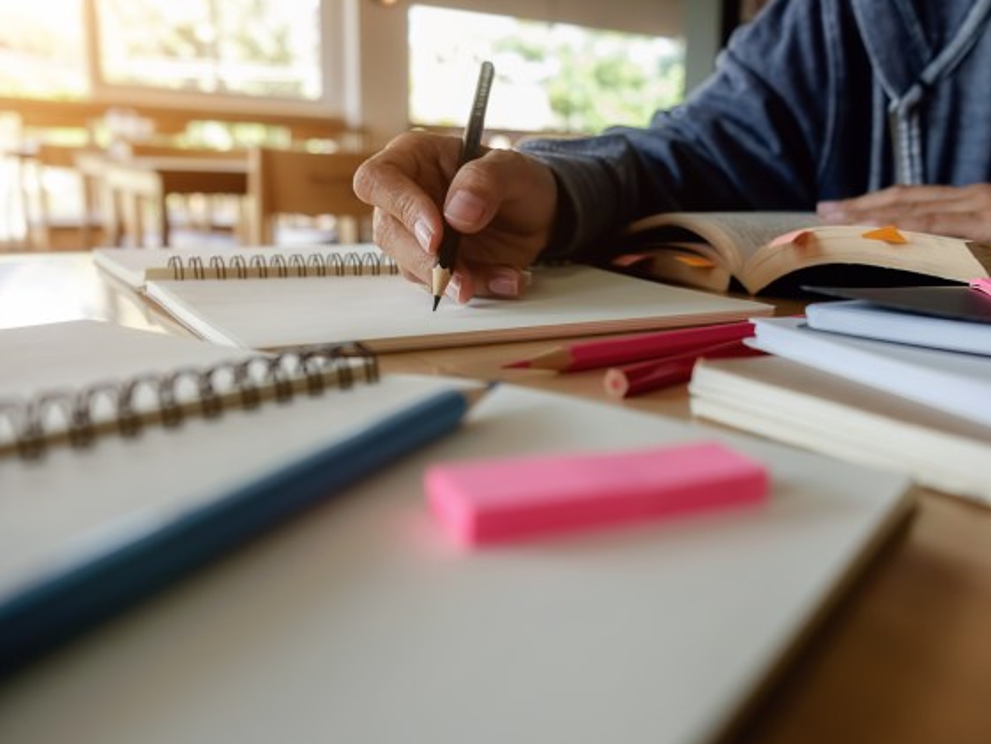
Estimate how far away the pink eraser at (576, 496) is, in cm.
22.5
